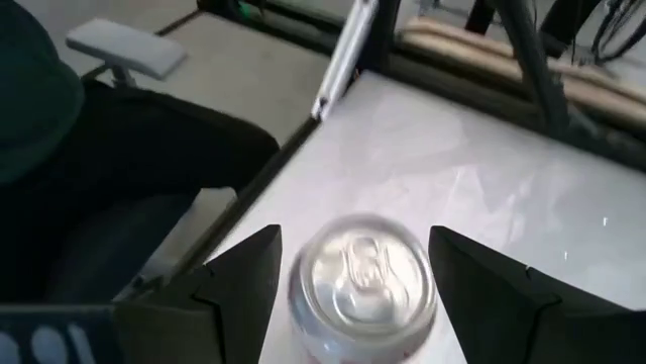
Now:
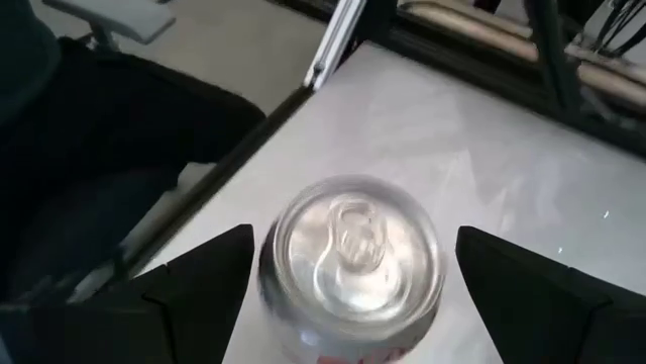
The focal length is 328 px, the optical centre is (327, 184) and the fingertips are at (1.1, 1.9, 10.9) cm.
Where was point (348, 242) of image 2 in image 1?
[359, 270]
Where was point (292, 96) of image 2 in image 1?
[301, 129]
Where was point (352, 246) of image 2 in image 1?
[362, 273]
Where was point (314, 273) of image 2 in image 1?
[333, 294]
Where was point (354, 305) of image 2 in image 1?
[366, 319]
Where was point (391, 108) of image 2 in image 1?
[394, 133]
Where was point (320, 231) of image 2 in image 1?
[336, 260]
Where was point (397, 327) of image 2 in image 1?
[400, 335]
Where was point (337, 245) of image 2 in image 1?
[350, 272]
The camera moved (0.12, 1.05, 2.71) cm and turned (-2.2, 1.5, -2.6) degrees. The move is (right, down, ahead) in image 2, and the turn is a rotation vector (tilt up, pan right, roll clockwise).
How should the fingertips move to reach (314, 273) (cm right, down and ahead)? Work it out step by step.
In image 1: (333, 294)
Lens distortion: small
Without the rotation = (333, 294) rotated by (2.2, -1.5, 2.6) degrees = (320, 280)
Parallax in y = 280 - 273 = 7 px, too small to triangulate
Depth by eye ~ 9.5 cm
Right of the camera = (x - centre x) * depth / focal length = (314 - 327) * 9.5 / 328 = -0.4 cm
Down from the camera = (y - centre y) * depth / focal length = (273 - 184) * 9.5 / 328 = 2.6 cm
From the fingertips = (right, down, depth) - fingertips = (-0.4, 2.6, 9.5) - (1.1, 1.9, 10.9) = (-1.5, 0.7, -1.4) cm
Between the fingers? yes
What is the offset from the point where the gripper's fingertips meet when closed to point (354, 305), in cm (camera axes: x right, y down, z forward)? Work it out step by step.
In image 1: (366, 319)
Lens distortion: small
Without the rotation = (366, 319) rotated by (2.2, -1.5, 2.6) degrees = (351, 306)
Parallax in x = 351 - 354 = -3 px, too small to triangulate
Depth by eye ~ 9.1 cm
Right of the camera = (x - centre x) * depth / focal length = (354 - 327) * 9.1 / 328 = 0.7 cm
Down from the camera = (y - centre y) * depth / focal length = (305 - 184) * 9.1 / 328 = 3.4 cm
From the fingertips = (right, down, depth) - fingertips = (0.7, 3.4, 9.1) - (1.1, 1.9, 10.9) = (-0.4, 1.5, -1.8) cm
Between the fingers? yes
